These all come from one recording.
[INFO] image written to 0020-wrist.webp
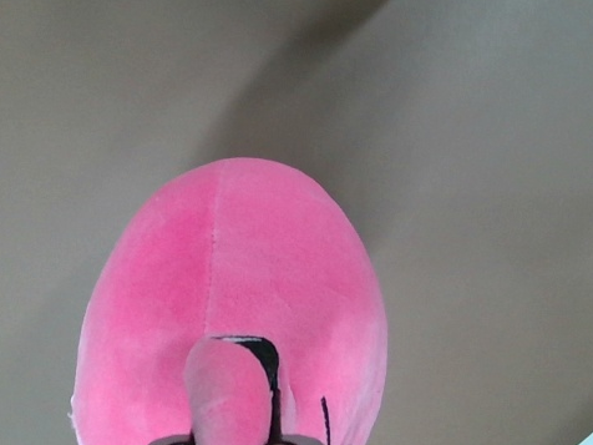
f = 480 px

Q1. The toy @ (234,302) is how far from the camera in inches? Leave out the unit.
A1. 7.4

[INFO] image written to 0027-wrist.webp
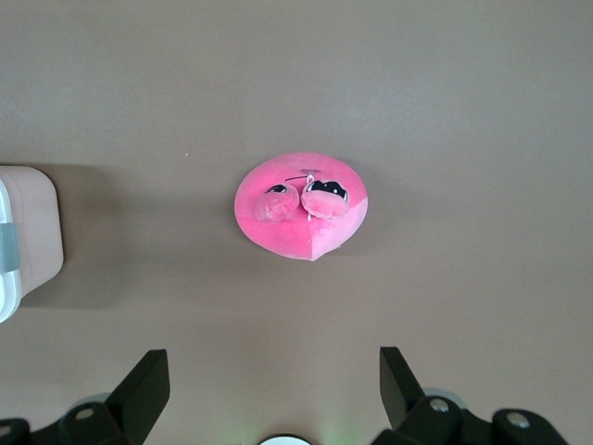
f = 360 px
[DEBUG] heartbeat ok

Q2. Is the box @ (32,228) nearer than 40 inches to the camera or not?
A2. Yes

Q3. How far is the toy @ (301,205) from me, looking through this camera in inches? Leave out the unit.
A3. 17.2

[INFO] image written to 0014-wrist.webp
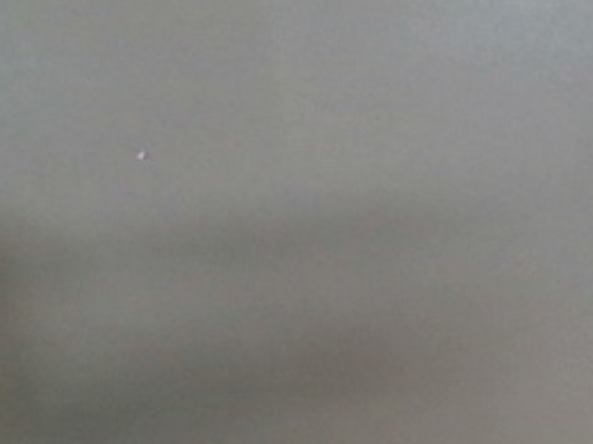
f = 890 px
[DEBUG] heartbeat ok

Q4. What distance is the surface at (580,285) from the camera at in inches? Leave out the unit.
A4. 22.9

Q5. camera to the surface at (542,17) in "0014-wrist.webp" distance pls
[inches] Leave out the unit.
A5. 21.9

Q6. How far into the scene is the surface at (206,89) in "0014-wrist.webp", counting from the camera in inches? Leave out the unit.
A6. 23.9

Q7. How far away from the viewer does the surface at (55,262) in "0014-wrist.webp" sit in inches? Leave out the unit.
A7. 25.6

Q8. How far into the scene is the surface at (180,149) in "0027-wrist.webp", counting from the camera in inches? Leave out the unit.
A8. 22.9

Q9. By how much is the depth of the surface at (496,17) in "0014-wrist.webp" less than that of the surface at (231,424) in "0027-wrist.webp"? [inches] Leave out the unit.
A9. 5.0

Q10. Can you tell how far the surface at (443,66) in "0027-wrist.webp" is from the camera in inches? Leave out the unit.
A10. 21.3

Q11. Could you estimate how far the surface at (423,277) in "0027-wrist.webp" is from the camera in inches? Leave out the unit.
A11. 24.1

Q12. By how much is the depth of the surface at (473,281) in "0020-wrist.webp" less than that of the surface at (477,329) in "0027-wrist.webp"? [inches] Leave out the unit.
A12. 6.3

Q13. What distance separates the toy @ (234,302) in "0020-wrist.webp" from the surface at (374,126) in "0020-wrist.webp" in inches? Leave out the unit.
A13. 11.8

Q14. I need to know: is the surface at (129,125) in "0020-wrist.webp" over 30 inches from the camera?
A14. No

